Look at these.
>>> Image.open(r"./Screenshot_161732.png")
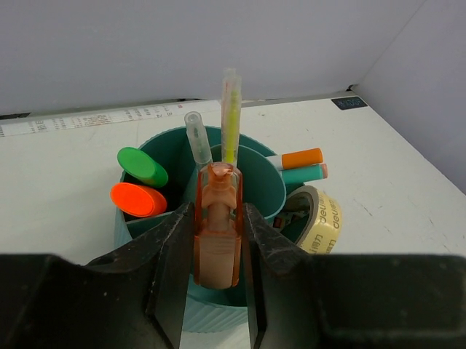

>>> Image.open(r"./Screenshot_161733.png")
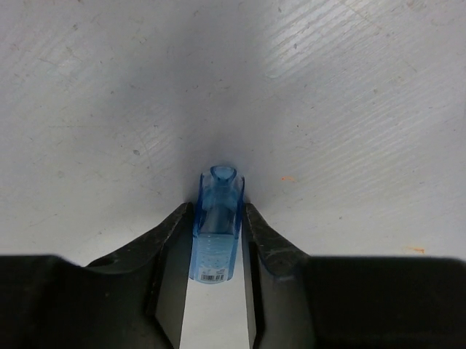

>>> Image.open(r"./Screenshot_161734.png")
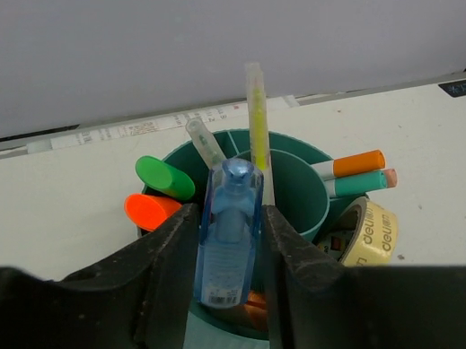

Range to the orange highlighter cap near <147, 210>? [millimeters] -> 182mm.
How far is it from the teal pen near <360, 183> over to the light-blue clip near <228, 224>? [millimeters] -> 114mm.
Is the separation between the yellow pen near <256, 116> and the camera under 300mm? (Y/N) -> Y.
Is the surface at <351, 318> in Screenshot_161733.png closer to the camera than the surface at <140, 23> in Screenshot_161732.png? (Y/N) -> Y.
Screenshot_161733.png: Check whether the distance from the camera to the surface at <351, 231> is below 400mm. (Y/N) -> Y.
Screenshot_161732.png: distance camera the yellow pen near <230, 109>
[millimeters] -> 171mm.
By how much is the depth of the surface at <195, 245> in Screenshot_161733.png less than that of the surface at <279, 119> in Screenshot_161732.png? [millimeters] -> 323mm.
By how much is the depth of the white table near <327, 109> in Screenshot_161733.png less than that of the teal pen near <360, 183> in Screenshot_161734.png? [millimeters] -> 100mm.
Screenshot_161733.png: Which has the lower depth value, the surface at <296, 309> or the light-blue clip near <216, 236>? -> The surface at <296, 309>.
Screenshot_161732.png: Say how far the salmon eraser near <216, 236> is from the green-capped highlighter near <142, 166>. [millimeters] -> 65mm.
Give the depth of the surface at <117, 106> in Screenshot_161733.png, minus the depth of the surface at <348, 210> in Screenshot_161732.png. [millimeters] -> -274mm.
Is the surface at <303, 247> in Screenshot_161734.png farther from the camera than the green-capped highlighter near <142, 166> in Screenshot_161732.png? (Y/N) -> N.
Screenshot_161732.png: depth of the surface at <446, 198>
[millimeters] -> 496mm.
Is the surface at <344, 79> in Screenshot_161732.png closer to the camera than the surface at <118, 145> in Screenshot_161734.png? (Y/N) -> N.
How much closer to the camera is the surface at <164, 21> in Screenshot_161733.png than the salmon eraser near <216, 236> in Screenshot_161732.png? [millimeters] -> 43mm.
